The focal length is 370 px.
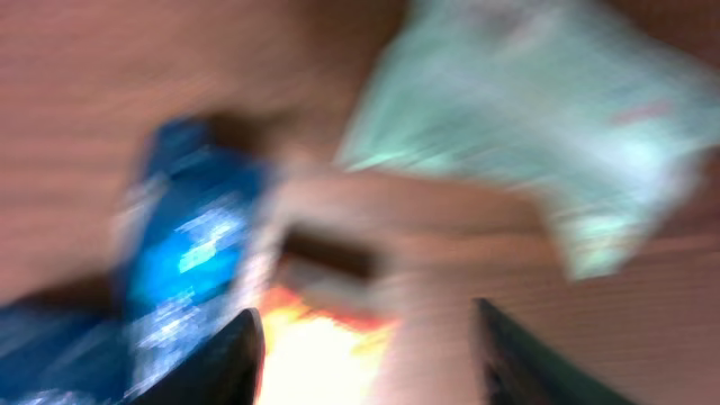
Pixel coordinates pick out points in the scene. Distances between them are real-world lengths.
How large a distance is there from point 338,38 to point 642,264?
17.8 centimetres

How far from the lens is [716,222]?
0.567 ft

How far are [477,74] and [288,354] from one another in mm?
129

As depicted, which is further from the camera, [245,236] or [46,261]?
[46,261]

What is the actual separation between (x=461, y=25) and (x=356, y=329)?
0.400ft

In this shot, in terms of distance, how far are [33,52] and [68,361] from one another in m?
0.114

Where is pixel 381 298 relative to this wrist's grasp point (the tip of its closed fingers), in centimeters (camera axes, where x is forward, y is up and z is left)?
(7.6, -1.1, -1.2)

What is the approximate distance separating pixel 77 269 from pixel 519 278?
19.8 centimetres

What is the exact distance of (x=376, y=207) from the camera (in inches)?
6.16

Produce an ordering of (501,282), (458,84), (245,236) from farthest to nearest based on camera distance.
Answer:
(501,282)
(458,84)
(245,236)

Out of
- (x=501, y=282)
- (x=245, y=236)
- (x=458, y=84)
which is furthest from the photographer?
(x=501, y=282)

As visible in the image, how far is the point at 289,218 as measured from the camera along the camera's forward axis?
155mm

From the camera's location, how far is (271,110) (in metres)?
0.141

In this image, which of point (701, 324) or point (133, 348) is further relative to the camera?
point (701, 324)

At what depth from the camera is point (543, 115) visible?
150 mm

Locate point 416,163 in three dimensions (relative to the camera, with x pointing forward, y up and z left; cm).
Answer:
(15.2, 1.6, -2.5)

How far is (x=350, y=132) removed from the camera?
0.479 feet

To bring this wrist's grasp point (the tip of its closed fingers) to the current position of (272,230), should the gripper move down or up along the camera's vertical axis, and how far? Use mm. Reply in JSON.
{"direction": "up", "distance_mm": 22}

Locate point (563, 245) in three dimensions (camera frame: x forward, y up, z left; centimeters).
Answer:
(17.0, -2.1, -9.7)

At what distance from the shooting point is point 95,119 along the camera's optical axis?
136 millimetres

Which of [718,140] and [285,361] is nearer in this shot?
[285,361]

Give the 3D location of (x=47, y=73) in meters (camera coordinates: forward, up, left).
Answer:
(0.130, 0.046, 0.111)

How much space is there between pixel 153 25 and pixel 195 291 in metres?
0.095

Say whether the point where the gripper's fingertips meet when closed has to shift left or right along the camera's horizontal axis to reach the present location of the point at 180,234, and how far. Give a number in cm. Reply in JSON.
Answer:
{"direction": "left", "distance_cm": 5.6}

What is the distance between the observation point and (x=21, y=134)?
136 mm

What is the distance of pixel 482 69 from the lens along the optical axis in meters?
0.143

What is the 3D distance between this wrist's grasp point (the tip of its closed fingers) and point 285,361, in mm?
53
